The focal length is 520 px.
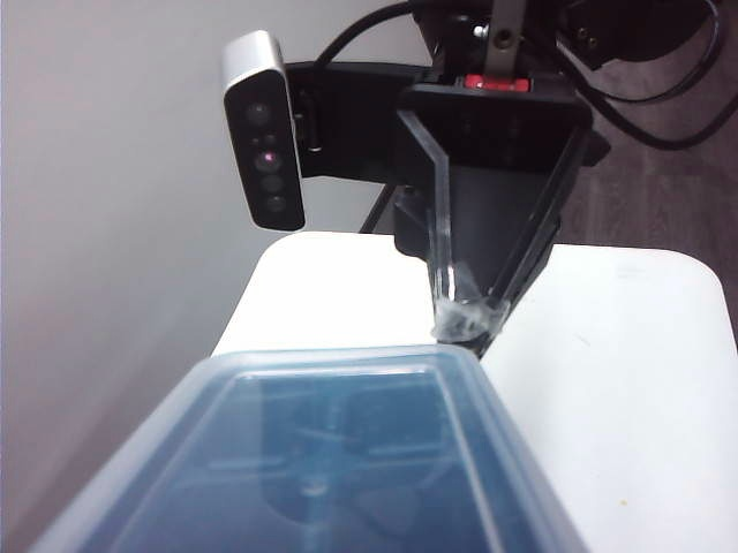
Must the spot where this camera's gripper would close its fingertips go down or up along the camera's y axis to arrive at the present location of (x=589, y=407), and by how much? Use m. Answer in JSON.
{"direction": "down", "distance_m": 0.064}

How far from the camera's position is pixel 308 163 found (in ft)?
0.75

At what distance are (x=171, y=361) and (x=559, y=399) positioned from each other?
70.6cm

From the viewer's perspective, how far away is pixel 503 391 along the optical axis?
0.43 meters

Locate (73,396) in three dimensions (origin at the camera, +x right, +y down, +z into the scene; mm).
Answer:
(-418, 163, 721)

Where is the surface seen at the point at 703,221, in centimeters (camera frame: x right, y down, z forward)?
(113.5, -19.6, 183.8)

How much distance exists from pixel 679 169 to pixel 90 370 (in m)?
2.16

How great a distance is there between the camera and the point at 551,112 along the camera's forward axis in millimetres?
169

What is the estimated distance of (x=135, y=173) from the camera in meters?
0.79

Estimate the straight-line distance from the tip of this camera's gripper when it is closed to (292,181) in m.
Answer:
0.14

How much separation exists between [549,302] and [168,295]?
0.64 meters

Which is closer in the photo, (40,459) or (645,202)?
(40,459)

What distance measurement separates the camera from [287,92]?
0.644 feet

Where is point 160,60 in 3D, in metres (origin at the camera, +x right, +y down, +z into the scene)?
(-0.336, -0.336, 0.812)

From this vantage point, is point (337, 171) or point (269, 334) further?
point (269, 334)

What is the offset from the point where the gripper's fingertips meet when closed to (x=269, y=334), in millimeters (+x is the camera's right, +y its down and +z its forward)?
(-101, 19, 429)

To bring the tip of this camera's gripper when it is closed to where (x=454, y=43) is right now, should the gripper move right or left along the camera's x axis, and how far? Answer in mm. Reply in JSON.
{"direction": "right", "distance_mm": 37}

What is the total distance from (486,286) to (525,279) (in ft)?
0.06

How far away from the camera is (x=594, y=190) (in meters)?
2.06

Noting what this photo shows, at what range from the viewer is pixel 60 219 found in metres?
0.67

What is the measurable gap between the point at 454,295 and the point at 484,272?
1.4 cm

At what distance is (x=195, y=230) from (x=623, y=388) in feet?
2.45

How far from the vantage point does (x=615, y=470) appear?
37.4cm

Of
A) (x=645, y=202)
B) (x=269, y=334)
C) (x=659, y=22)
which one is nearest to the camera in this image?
(x=659, y=22)

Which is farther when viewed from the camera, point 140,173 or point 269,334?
point 140,173

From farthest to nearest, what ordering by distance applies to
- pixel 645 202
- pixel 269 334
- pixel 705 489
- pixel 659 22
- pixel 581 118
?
1. pixel 645 202
2. pixel 269 334
3. pixel 705 489
4. pixel 659 22
5. pixel 581 118

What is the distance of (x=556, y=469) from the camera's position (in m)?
0.38
